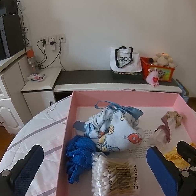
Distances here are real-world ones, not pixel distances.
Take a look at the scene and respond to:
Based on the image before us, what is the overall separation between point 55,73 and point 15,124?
0.651 meters

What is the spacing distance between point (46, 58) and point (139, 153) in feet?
4.182

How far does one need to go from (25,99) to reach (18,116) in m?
0.180

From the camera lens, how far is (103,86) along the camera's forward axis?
42.51 inches

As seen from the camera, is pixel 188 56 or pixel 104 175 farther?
pixel 188 56

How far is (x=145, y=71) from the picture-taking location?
1.123m

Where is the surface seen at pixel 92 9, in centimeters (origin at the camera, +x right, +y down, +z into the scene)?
(-4.4, -80.4, 92.9)

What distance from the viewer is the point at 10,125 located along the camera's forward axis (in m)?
1.053

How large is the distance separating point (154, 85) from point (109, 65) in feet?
1.625

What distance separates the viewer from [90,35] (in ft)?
3.576

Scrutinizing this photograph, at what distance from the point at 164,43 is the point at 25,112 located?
1.561 m

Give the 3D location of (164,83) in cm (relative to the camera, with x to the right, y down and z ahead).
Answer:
(68.0, -16.6, 115.5)

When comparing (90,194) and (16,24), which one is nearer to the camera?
(90,194)

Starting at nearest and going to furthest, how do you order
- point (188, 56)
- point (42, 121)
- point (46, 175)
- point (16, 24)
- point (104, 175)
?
point (104, 175) → point (46, 175) → point (42, 121) → point (16, 24) → point (188, 56)

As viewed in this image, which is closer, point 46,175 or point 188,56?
point 46,175

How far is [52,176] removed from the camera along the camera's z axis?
20.8 centimetres

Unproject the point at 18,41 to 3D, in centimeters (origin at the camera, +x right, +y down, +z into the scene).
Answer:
(-74.5, -56.6, 95.3)

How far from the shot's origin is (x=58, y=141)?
0.278 metres

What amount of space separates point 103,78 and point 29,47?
82.9 cm

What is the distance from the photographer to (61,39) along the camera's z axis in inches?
43.43

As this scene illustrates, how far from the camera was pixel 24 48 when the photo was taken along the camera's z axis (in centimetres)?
104.0

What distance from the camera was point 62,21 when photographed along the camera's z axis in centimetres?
98.9

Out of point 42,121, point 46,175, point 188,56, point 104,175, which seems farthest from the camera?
point 188,56
